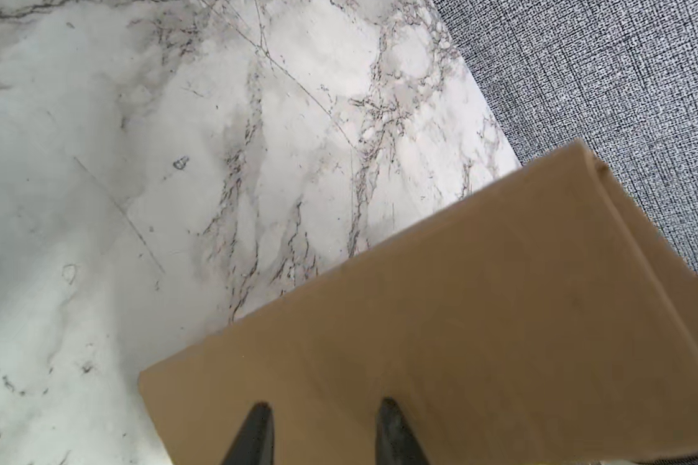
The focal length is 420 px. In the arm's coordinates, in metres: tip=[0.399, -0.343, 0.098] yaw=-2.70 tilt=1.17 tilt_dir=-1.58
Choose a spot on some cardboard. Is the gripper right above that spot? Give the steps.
Cardboard: pixel (531, 320)
Where the gripper would land: (176, 422)
Offset right in the picture ≈ 0.008 m
Offset up in the picture ≈ 0.015 m
Picture right, in the arm's axes = (cos(yaw), sin(yaw)) = (cos(-2.70), sin(-2.70)) = (-0.904, -0.427)
Picture up, in the arm's axes = (-sin(yaw), cos(yaw)) = (0.427, -0.904)
Move = offset right · picture right + offset up · picture up = 0.008 · (-0.904, -0.427) + 0.015 · (0.427, -0.904) = (-0.001, -0.017) m
New position = tip + move = (0.399, -0.343) + (-0.001, -0.017) = (0.398, -0.360) m
Length of the move = √((-0.001)² + (-0.017)²) = 0.017 m
Lined up (within 0.02 m)? 0.017 < 0.02, so yes
